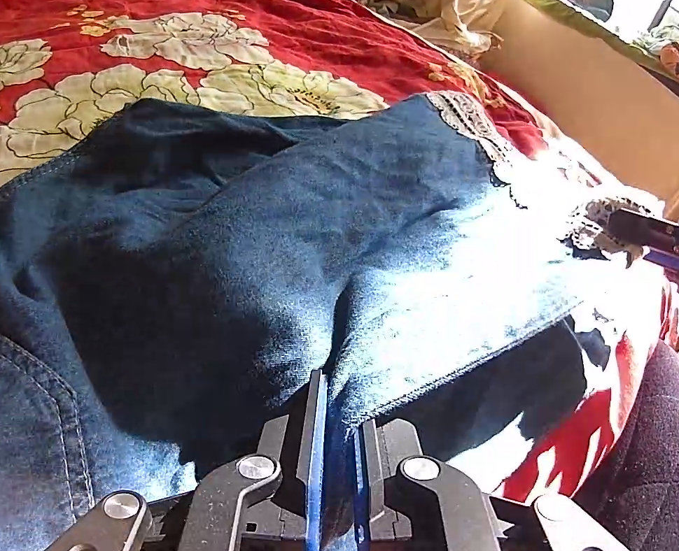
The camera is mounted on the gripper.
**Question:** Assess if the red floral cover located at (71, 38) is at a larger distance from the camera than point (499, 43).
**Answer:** nope

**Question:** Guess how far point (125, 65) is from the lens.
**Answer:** 26.1 cm

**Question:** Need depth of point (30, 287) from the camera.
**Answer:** 11.1 cm

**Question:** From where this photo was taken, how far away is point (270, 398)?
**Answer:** 11.4 cm

